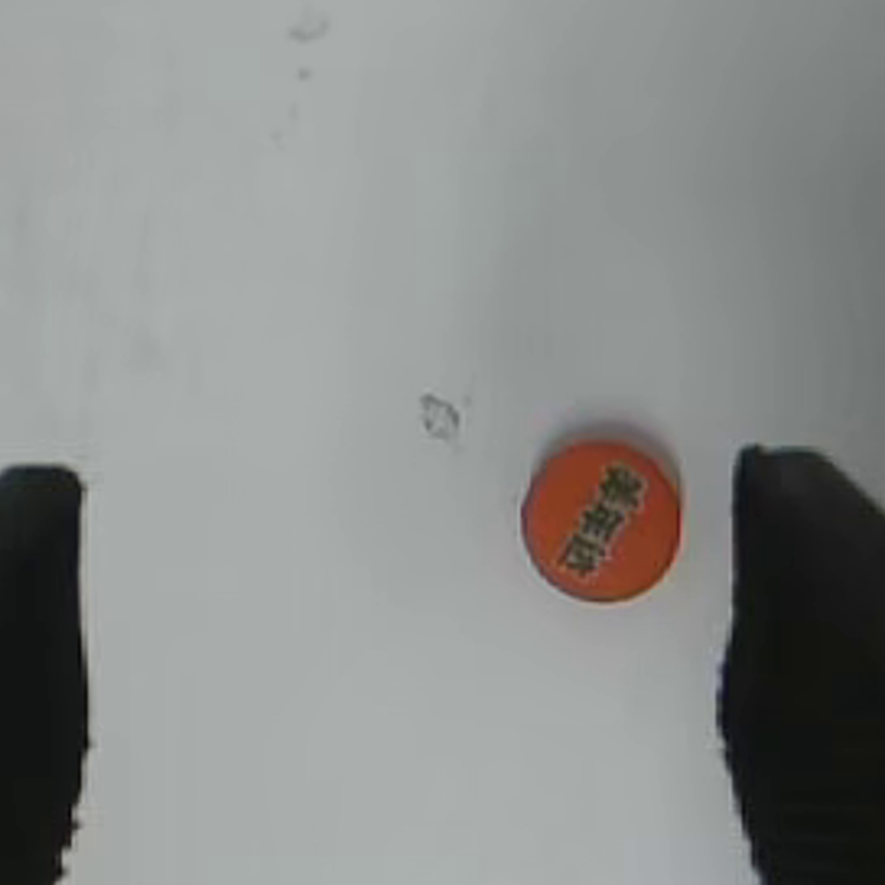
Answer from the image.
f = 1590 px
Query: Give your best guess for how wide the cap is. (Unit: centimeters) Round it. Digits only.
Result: 3
